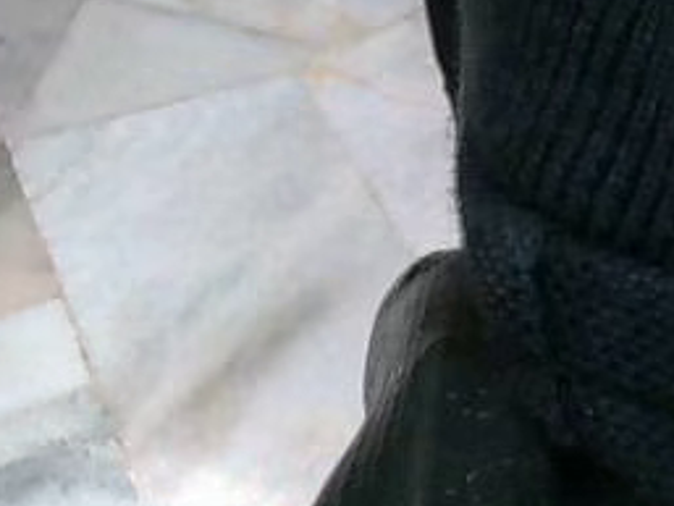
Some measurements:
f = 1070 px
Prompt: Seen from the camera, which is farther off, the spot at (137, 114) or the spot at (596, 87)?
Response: spot at (137, 114)

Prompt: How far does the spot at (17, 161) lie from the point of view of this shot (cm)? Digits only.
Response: 123.6

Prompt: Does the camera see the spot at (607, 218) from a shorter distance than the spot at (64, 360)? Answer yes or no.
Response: Yes

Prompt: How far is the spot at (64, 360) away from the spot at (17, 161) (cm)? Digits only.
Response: 27.1

